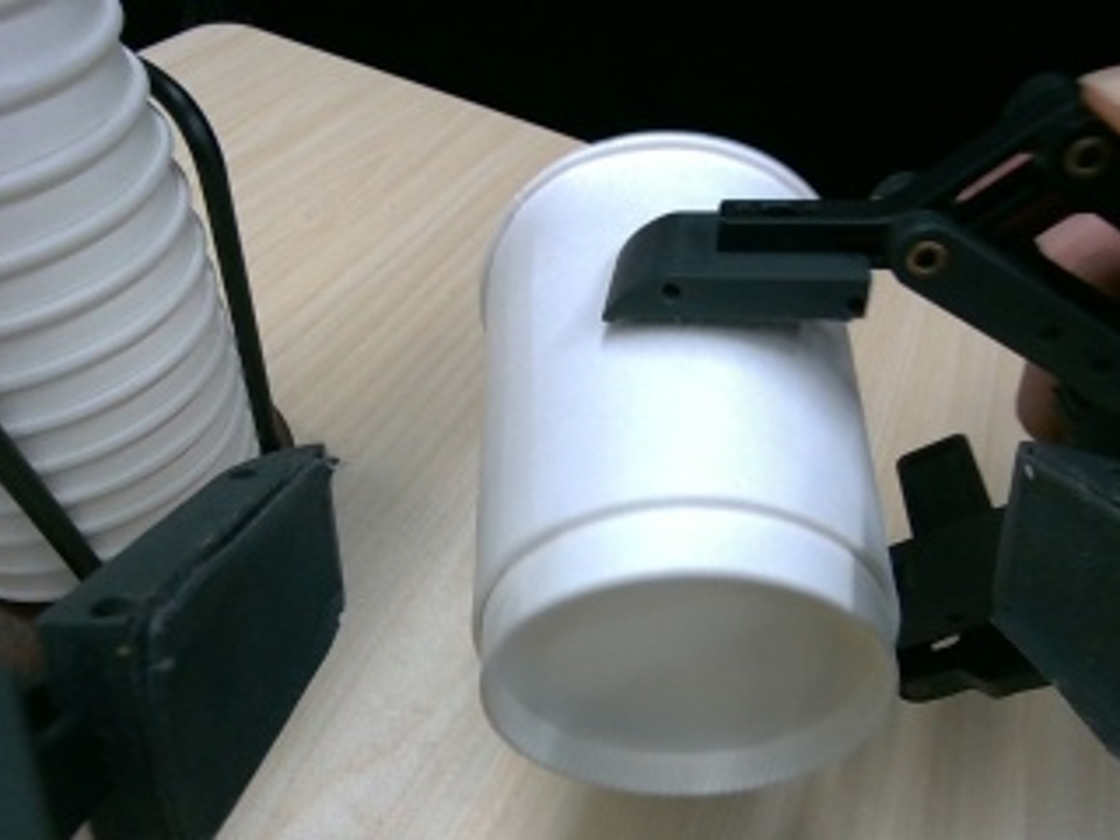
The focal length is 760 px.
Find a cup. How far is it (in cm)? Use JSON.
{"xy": [687, 596], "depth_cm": 11.2}
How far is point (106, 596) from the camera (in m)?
0.061
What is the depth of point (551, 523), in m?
0.119
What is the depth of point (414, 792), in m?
0.198
